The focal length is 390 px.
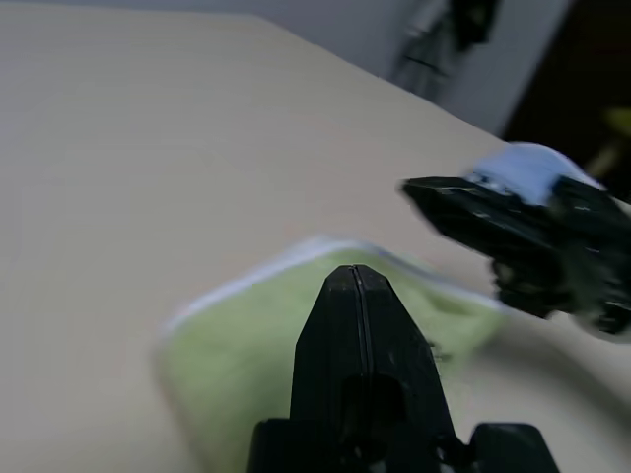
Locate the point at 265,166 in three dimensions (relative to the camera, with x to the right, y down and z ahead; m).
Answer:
(-0.053, -0.086, 0.433)

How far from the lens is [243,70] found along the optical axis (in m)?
0.67

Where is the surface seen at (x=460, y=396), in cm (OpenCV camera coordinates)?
(9.8, 10.1, 25.6)

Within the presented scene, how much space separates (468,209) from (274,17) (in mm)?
1060

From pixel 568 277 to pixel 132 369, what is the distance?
25.5cm

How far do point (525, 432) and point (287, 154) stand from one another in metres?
0.43

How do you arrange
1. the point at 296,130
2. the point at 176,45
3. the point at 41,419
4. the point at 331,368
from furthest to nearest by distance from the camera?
the point at 176,45
the point at 296,130
the point at 41,419
the point at 331,368

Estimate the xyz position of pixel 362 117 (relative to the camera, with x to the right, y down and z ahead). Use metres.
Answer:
(0.077, -0.197, 0.608)

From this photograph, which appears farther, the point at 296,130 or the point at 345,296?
the point at 296,130

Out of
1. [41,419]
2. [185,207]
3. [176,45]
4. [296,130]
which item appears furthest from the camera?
[176,45]

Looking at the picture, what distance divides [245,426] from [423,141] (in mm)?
500

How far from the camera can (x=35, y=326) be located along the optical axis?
9.21 inches

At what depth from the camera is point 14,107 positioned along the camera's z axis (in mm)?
426

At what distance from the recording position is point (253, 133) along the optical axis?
19.28 inches

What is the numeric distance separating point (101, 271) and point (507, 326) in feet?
1.03

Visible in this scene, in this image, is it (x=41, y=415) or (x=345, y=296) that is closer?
(x=345, y=296)

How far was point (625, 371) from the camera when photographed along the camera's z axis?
0.30 metres

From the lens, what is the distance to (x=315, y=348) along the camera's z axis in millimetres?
84

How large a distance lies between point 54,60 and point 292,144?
37.3 centimetres

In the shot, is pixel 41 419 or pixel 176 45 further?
pixel 176 45

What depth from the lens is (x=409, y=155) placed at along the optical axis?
534 millimetres

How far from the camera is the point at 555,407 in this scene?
264mm

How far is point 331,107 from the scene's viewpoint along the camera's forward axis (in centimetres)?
61.6
